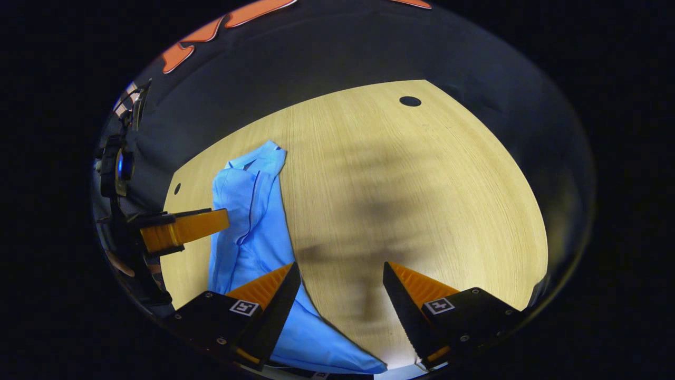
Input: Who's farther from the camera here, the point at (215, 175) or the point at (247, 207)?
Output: point at (215, 175)
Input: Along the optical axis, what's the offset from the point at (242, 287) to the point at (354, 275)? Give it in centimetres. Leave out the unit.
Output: 10.1
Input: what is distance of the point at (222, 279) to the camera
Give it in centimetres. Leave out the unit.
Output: 19.6
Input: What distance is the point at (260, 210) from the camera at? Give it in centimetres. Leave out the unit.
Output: 26.5
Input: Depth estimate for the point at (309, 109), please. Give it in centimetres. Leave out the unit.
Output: 39.7
